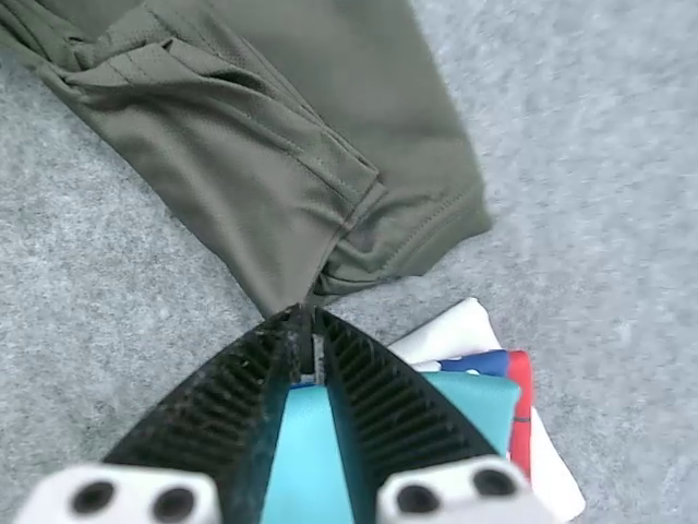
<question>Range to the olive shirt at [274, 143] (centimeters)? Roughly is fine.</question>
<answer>Its depth is about 21 cm.</answer>
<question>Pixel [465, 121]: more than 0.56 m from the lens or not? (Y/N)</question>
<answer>N</answer>
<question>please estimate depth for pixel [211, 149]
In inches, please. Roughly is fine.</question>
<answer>Its depth is about 8 in.</answer>
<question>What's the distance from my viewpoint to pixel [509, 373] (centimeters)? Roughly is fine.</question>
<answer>The depth is 25 cm.</answer>
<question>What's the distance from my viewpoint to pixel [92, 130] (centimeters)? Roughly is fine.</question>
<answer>It's roughly 21 cm from the lens.</answer>
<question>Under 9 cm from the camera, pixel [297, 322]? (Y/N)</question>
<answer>N</answer>
